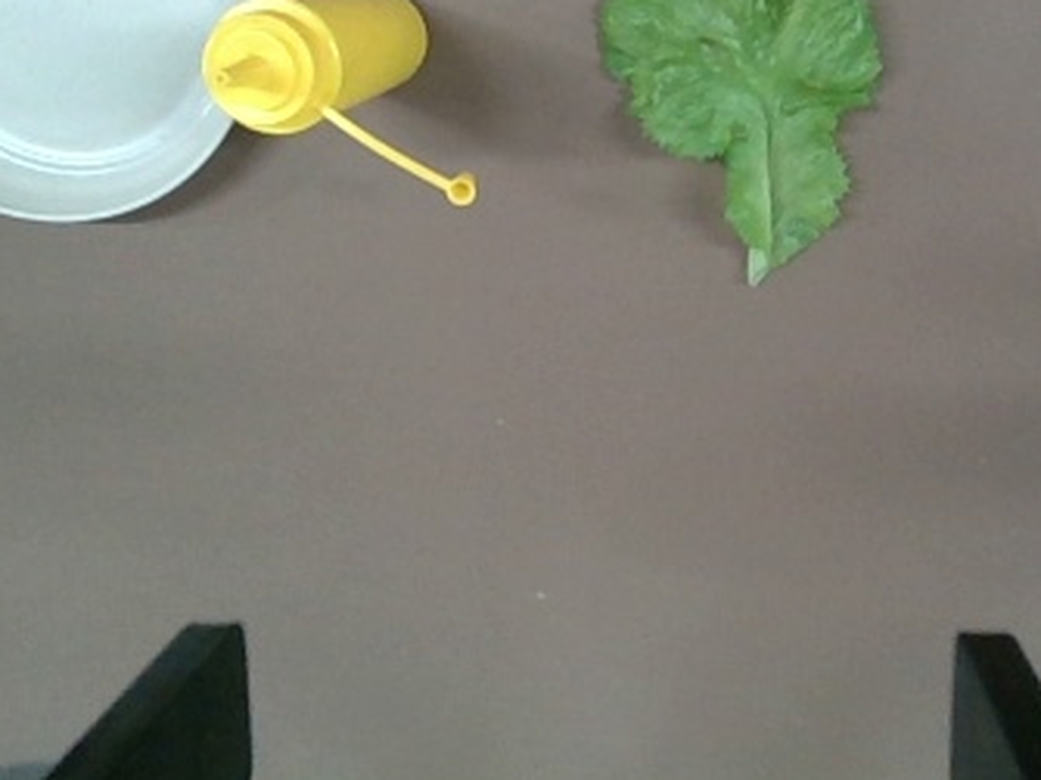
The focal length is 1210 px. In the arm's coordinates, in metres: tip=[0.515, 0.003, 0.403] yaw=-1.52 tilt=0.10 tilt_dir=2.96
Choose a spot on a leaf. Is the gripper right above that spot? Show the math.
Leaf: pixel (734, 32)
Where the gripper would land: (679, 168)
Error right in the picture ≈ 0.025 m
Error up in the picture ≈ 0.064 m
Picture right, in the arm's axes = (cos(yaw), sin(yaw)) = (cos(-1.52), sin(-1.52)) = (0.051, -0.999)
Picture up, in the arm's axes = (-sin(yaw), cos(yaw)) = (0.999, 0.051)
Move = error right × picture right + error up × picture up = 0.025 × (0.051, -0.999) + 0.064 × (0.999, 0.051) = (0.065, -0.022) m
Target = tip + move = (0.515, 0.003) + (0.065, -0.022) = (0.580, -0.019) m
Length of the move = √(0.065² + (-0.022)²) = 0.069 m
Lined up (within 0.02 m)? 0.069 ≥ 0.02, so no
